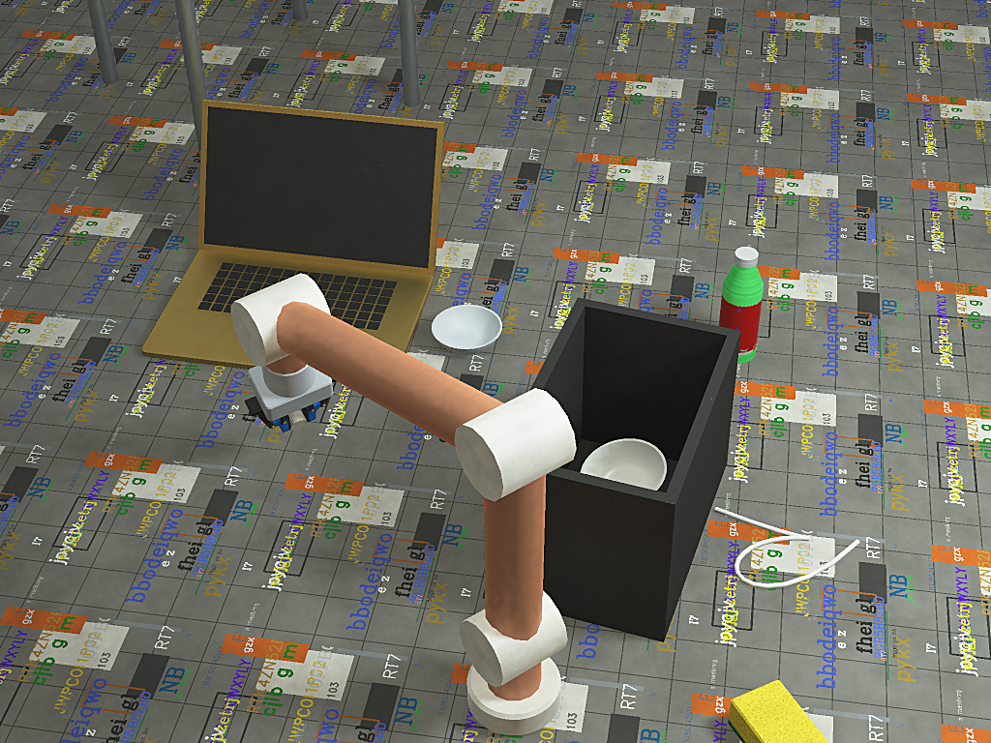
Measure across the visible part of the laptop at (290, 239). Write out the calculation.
Real size ≈ 36.0 cm
Endpoints: (198, 231), (436, 254)
Apparent size = √((436 - 198)² + (254 - 231)²) = 239 px
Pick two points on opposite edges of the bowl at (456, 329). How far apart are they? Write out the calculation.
Real size ≈ 9.6 cm
Endpoints: (432, 329), (501, 329)
Apparent size = 501 - 432 = 69 px
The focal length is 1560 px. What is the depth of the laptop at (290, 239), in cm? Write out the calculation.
Distance from the camera = focal length · real size / apparent size = 1560 · 36.0 / 239 = 235.0 cm
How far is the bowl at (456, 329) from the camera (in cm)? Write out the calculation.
Distance from the camera = focal length · real size / apparent size = 1560 · 9.6 / 69 = 217.0 cm
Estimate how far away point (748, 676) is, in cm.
171.3
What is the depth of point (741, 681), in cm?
170.8
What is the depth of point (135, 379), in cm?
211.0
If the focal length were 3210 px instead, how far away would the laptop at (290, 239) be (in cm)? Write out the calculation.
Distance from the camera = focal length · real size / apparent size = 3210 · 36.0 / 239 = 483.5 cm
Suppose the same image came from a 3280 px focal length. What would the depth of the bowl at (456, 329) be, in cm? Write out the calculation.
Distance from the camera = focal length · real size / apparent size = 3280 · 9.6 / 69 = 456.3 cm
